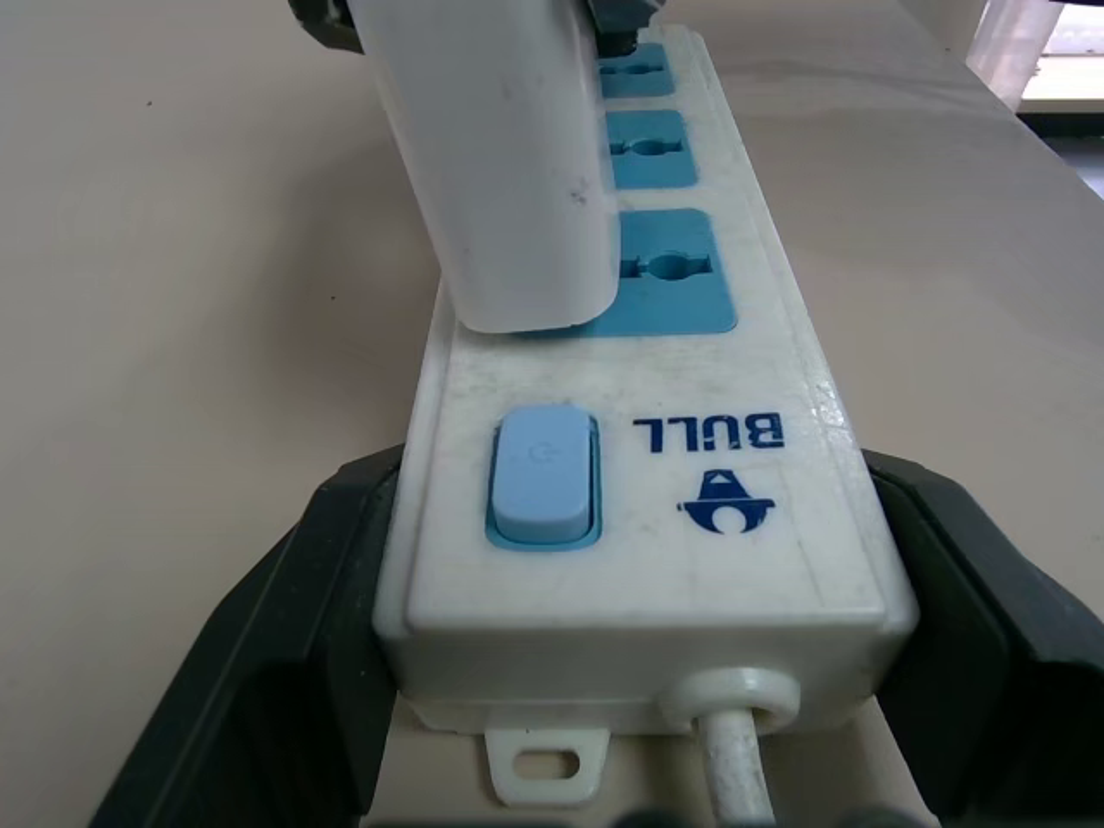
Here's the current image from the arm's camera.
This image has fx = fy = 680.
Operator: Moving your eyes downward from the top of the picture, which do you hit first: the blue switch or the white charger?
Robot: the white charger
Operator: If this photo were rotated 180 degrees, which would then sit nearer the top edge, the blue switch or the white charger?
Robot: the blue switch
